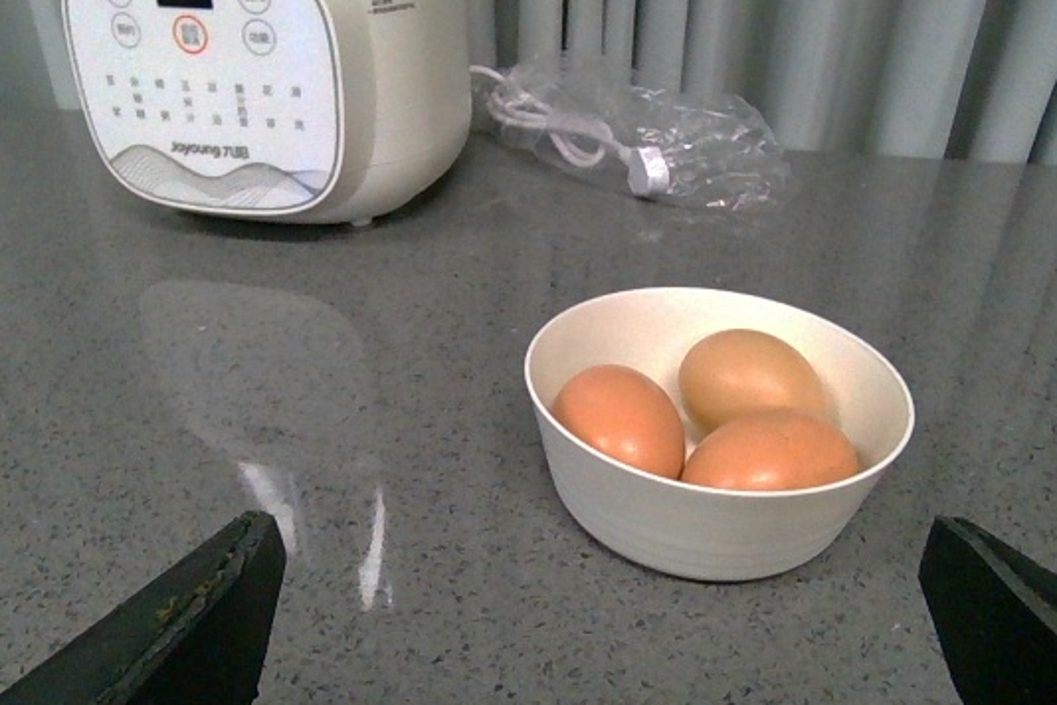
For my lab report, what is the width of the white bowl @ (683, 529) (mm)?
Approximately 106 mm.

